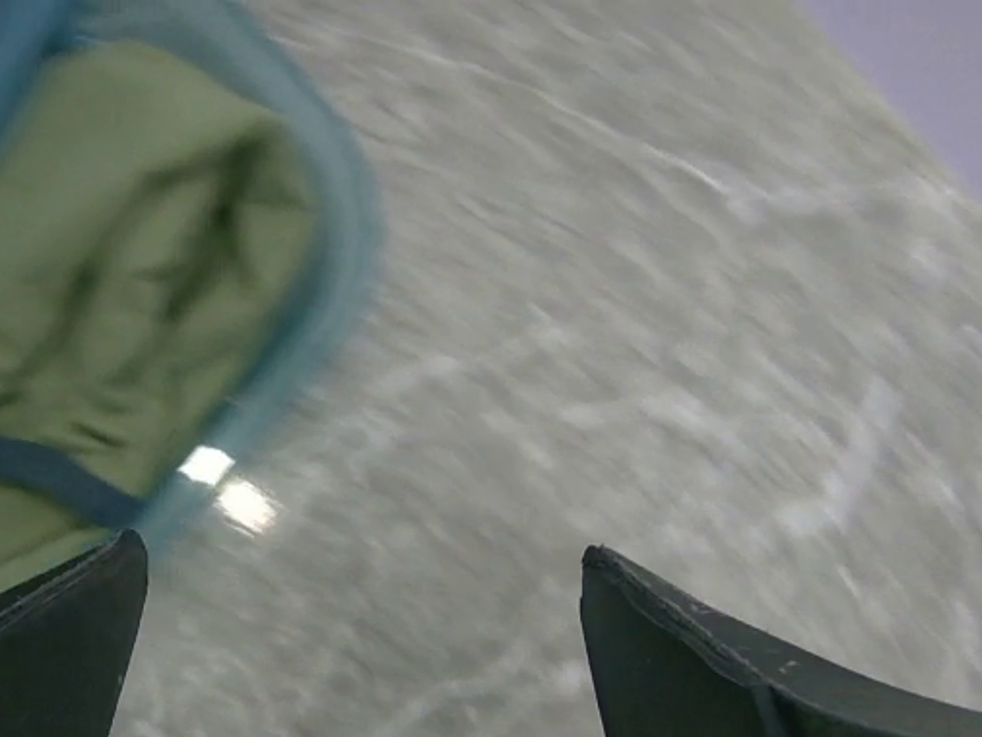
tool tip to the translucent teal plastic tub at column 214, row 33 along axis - 25 cm
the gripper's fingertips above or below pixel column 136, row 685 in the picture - above
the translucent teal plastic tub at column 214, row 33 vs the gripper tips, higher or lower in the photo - higher
